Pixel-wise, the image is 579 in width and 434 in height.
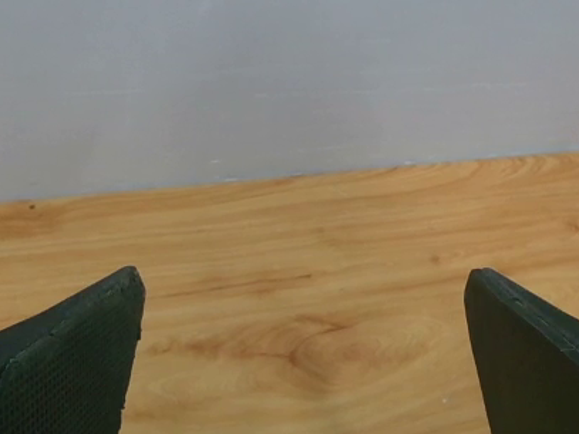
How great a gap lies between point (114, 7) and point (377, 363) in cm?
27.0

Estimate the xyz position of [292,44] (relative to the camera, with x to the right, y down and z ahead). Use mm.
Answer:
(2, -112, 396)

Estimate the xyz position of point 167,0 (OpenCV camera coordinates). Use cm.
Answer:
(-6.9, -12.3, 34.7)

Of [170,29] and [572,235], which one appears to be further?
[572,235]

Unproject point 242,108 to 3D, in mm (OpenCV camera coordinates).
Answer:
(-32, -75, 426)

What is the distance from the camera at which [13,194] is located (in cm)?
42.5

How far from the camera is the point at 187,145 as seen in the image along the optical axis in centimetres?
43.7

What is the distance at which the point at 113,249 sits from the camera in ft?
1.38

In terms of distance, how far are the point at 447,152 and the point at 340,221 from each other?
130 mm

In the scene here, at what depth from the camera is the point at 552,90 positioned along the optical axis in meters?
0.51

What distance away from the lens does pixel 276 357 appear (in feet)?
1.29

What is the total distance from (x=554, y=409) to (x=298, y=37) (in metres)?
0.33

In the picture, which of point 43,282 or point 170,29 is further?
point 43,282

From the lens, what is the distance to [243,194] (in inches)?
18.70

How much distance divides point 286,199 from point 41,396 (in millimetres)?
393

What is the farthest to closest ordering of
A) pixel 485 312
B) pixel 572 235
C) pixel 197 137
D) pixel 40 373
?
1. pixel 572 235
2. pixel 197 137
3. pixel 485 312
4. pixel 40 373

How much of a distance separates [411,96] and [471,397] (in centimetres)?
22.2

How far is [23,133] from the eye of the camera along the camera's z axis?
15.34 inches

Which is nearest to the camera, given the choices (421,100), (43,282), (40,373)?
(40,373)

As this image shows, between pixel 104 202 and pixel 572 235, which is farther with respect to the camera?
pixel 572 235

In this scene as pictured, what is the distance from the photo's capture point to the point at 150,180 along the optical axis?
454mm

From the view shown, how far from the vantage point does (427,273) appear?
459 millimetres

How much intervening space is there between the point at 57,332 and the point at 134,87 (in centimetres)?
31.1
